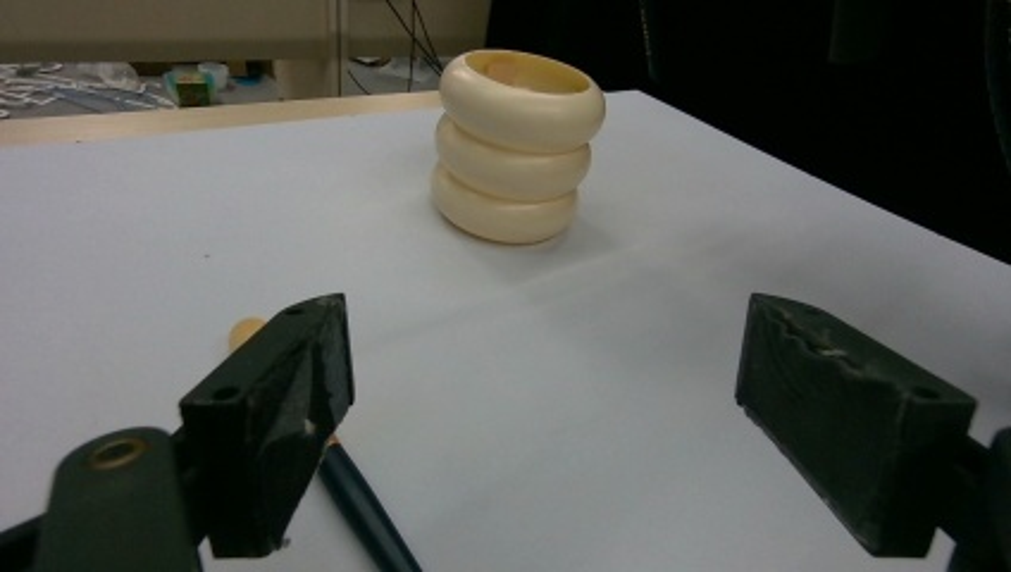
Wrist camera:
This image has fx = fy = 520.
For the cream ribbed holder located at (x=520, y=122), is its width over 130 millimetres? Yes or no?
No.
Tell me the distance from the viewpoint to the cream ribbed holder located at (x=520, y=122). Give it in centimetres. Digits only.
28.4
